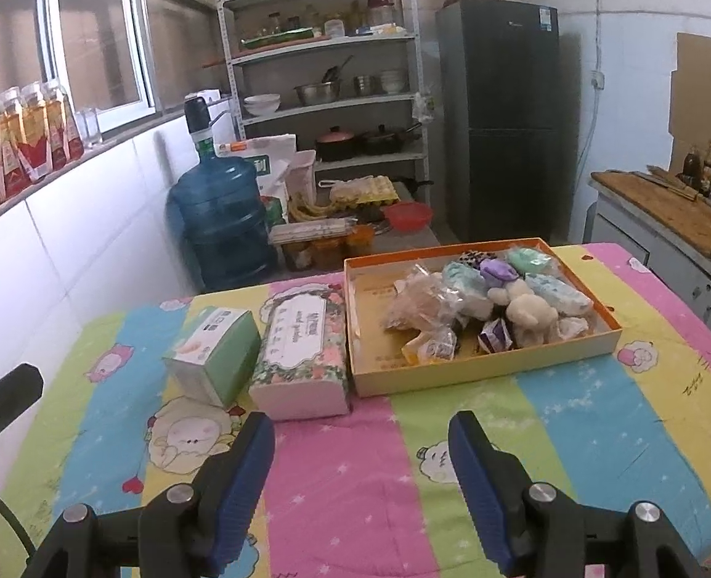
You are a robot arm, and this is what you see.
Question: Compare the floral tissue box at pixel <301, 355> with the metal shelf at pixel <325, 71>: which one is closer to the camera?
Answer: the floral tissue box

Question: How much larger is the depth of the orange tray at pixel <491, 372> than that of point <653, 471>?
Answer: 125 mm

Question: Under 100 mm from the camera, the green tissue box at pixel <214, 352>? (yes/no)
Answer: no

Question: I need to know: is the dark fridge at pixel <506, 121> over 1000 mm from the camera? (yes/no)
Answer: yes

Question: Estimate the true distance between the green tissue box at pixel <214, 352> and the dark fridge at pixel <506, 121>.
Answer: 1946 mm

